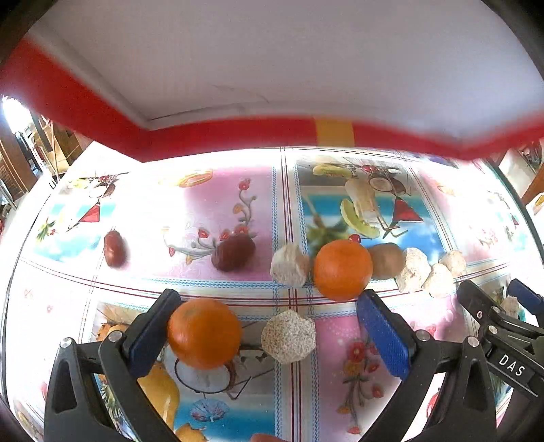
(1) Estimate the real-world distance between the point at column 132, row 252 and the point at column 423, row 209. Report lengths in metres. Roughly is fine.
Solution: 0.25 metres
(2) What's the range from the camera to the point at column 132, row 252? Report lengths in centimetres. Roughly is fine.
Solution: 13 centimetres
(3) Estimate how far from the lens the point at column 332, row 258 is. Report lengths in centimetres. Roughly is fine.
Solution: 10 centimetres
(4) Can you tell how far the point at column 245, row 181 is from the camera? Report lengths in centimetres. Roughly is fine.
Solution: 17 centimetres
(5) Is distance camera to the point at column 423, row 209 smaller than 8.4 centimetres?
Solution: No
